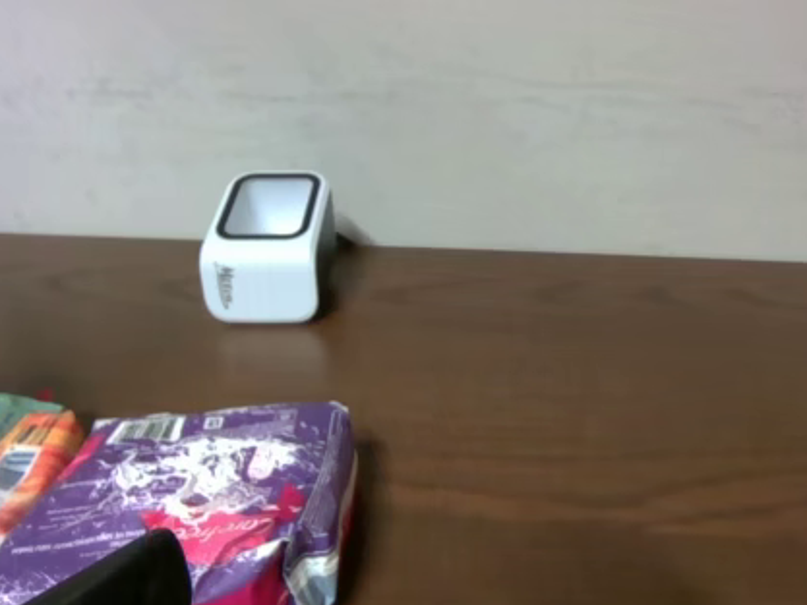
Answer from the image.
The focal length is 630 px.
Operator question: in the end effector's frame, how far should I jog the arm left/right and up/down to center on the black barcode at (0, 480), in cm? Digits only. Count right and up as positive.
(-20.9, -9.2)

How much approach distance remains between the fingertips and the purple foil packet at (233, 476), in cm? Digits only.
13.4

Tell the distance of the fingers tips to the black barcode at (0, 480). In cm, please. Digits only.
27.0

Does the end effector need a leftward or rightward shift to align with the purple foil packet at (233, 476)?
left

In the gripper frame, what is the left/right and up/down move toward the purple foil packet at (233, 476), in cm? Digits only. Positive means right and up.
(-10.3, -8.1)

